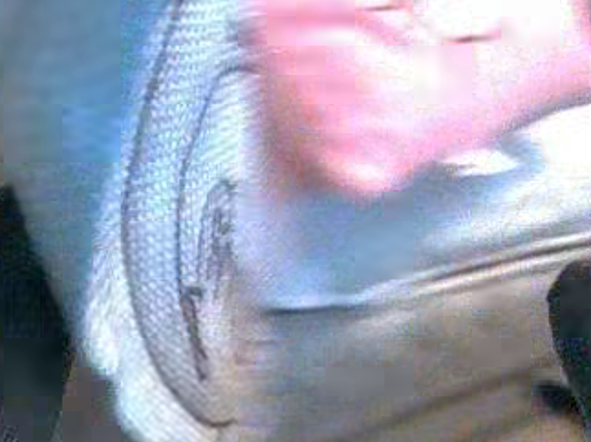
Taking depth into account, what's the distance between the point at <460, 41> and the point at <511, 238>?
26.0 cm
Which is the more distant of the point at <83, 170> and the point at <540, 199>?
the point at <540, 199>
I'd like to know which is nearer the camera: the point at <74, 110> or the point at <407, 335>.
the point at <74, 110>
what is distance of the point at <460, 41> to the camera
38.3 cm
What distance is the point at <511, 238> from the camera at?
60.5 cm
depth from camera for the point at <451, 329>
62.8 cm
